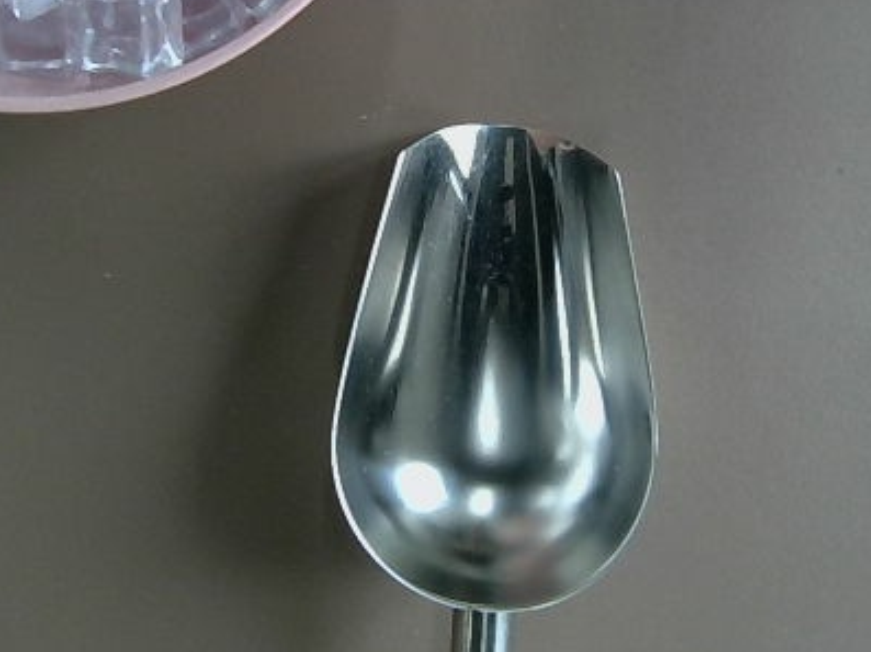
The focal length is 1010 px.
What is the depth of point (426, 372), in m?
0.319
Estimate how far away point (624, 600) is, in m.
0.355
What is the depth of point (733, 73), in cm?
34.2
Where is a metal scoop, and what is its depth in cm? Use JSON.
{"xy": [496, 405], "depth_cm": 32.2}
